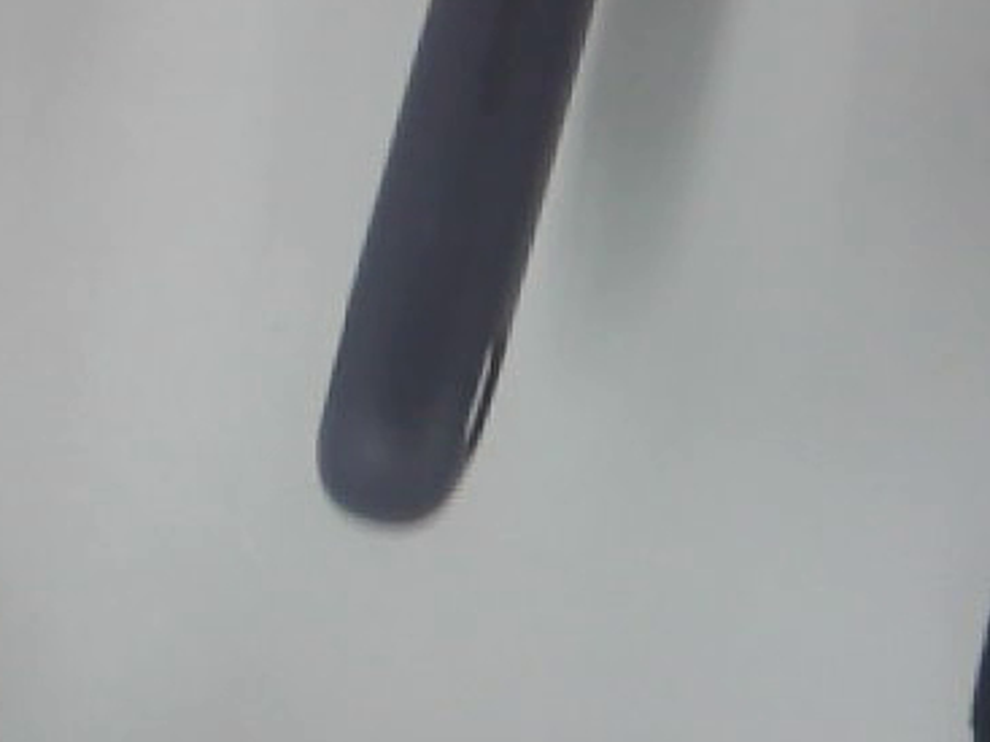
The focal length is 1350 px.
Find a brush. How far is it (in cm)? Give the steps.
Location: (505, 90)
Edge pixels: (411, 73), (565, 114)
Size in the image = sqrt((565 - 411)^2 + (114 - 73)^2) = 159 px
Real size ≈ 2.7 cm
Depth = focal length * real size / size in the image = 1350 * 2.7 / 159 = 22.9 cm
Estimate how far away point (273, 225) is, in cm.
35.5
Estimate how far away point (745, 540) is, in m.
0.352
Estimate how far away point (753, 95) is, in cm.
34.7
